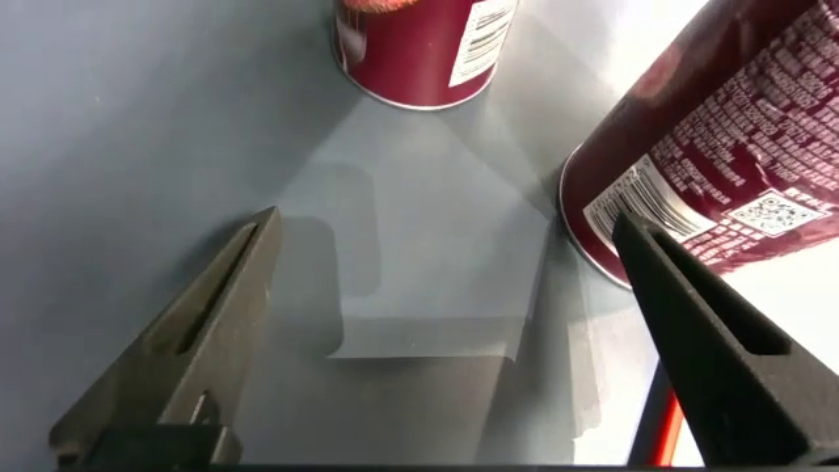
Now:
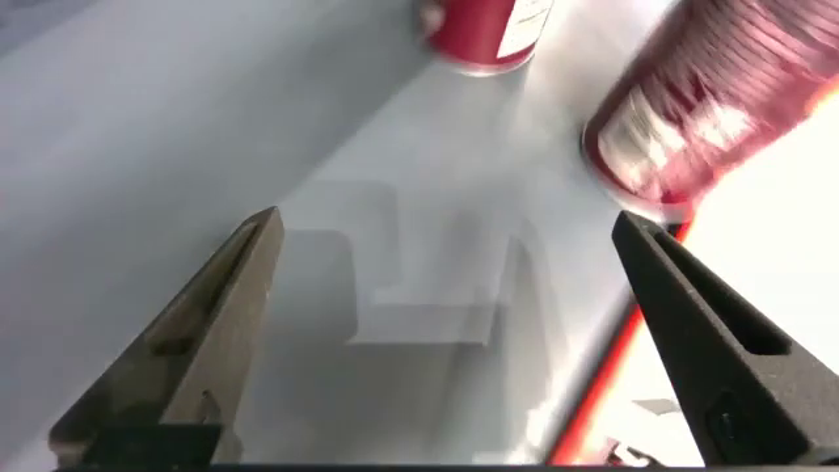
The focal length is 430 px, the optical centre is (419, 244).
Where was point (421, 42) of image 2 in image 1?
[346, 70]
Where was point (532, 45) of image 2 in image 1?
[489, 69]
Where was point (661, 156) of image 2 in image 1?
[675, 228]
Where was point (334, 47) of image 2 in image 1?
[224, 81]
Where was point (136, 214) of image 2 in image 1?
out of view
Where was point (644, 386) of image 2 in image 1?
out of view
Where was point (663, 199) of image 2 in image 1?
hidden
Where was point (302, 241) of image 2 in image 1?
hidden
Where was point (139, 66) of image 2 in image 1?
out of view
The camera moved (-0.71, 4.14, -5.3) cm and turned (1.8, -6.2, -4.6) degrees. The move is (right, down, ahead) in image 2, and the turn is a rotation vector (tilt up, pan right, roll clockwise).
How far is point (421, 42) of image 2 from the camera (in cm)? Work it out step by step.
In image 1: (346, 70)
Lens distortion: small
Without the rotation = (346, 70) rotated by (-1.8, 6.2, 4.6) degrees = (407, 84)
Disparity in y = 84 - 42 = 42 px
Pixels from centre = 84 - 244 = -160 px
Depth = (focal length · move down - pixels from centre · move ahead) / disparity = (430 · 4.14 - (-160) · (-5.3)) / 42 = (1780.2 - 848) / 42 = 932.2 / 42 = 22.2 cm
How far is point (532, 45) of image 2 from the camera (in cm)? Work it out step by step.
In image 1: (489, 69)
Lens distortion: small
Without the rotation = (489, 69) rotated by (-1.8, 6.2, 4.6) degrees = (550, 88)
Disparity in y = 88 - 45 = 43 px
Pixels from centre = 88 - 244 = -156 px
Depth = (focal length · move down - pixels from centre · move ahead) / disparity = (430 · 4.14 - (-156) · (-5.3)) / 43 = (1780.2 - 826.8) / 43 = 953.4 / 43 = 22.2 cm
